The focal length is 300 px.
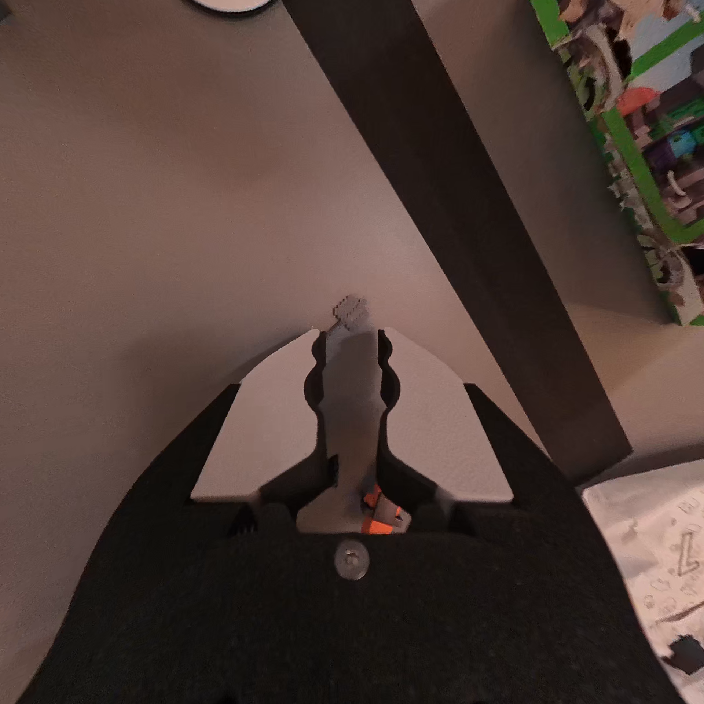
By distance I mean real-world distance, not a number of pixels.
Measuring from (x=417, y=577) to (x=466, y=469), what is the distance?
2.8 cm

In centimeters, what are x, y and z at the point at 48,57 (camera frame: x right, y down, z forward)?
(-12.2, -11.9, 11.9)

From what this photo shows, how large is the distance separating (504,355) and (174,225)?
0.182 meters

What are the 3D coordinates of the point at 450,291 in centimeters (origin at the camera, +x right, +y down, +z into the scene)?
(5.2, -3.2, 15.7)

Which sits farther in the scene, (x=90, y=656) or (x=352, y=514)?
(x=352, y=514)

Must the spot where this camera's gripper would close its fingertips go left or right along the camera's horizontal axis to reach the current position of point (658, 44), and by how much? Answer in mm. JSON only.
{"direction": "right", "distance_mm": 113}

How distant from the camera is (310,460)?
7.0 centimetres

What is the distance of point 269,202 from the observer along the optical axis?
0.139 m

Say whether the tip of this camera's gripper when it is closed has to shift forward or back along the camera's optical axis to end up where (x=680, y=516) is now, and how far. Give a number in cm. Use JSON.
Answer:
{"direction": "forward", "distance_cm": 5.9}

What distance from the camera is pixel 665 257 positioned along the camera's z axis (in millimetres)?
151

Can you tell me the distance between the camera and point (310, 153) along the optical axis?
137 millimetres

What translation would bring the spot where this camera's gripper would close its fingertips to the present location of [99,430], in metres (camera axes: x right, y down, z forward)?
(-0.130, 0.049, 0.008)

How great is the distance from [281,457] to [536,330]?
6.27 inches

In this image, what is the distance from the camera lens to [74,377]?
146mm

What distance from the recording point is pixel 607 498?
0.169 meters

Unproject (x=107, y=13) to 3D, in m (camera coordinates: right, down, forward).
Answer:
(-0.098, -0.136, 0.118)

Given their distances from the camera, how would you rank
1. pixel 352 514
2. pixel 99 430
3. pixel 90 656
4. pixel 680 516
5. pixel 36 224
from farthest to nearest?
1. pixel 680 516
2. pixel 352 514
3. pixel 99 430
4. pixel 36 224
5. pixel 90 656

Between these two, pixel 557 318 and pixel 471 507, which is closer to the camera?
pixel 471 507

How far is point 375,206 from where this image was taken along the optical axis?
14.5 cm

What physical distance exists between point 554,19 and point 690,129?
0.071m

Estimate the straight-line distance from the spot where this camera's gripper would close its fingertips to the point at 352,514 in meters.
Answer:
0.112

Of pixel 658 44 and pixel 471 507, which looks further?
pixel 658 44

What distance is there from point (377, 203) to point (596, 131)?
112mm

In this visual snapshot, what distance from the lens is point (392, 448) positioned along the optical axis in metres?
0.073

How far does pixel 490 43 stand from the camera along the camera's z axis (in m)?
0.135

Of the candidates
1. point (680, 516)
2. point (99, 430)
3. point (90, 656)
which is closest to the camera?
point (90, 656)

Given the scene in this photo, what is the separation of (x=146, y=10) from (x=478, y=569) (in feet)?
0.704
